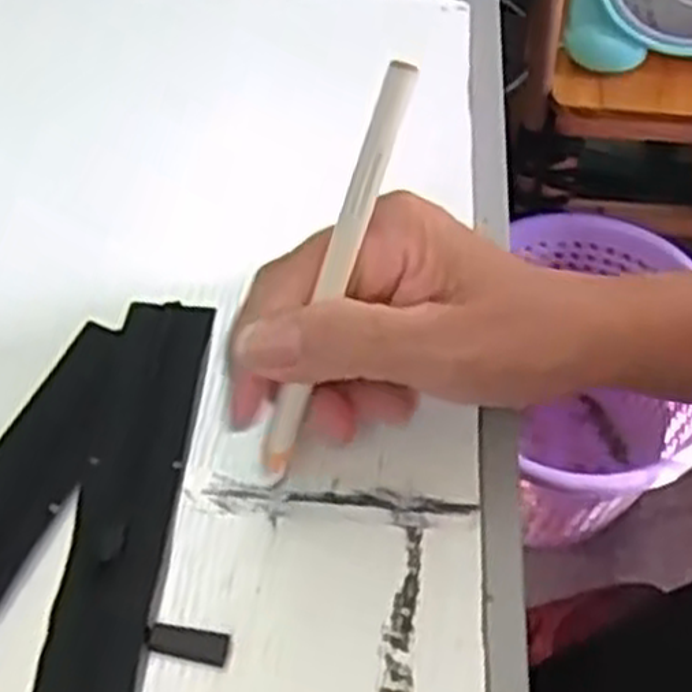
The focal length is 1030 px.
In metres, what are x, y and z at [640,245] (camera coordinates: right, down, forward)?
(0.282, -0.095, 0.966)

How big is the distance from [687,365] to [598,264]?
0.651m

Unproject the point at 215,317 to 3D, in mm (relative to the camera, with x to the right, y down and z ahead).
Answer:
(-48, -11, 390)

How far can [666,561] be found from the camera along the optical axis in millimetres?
1103

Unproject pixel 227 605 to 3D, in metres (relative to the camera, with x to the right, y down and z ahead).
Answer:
(-0.036, 0.080, 0.339)

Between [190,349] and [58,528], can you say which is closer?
[58,528]

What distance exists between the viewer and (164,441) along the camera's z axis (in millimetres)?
364

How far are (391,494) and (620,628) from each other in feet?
0.818

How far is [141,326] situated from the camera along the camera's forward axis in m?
0.389

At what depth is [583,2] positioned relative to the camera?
805 millimetres

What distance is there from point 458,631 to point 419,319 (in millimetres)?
101

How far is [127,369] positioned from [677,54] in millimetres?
643

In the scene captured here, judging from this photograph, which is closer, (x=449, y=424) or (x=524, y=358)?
(x=524, y=358)

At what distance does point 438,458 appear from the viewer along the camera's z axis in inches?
14.17

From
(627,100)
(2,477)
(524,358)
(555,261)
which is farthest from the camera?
(555,261)

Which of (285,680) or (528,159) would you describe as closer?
(285,680)

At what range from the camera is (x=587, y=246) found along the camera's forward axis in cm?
98.3

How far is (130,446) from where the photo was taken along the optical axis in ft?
1.191

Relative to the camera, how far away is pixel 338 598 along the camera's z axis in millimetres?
340

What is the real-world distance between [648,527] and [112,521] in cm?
86.3

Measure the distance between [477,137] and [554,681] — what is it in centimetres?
28.7

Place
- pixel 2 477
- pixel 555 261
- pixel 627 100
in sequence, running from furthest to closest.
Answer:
pixel 555 261 → pixel 627 100 → pixel 2 477

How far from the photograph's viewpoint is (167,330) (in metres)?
0.388
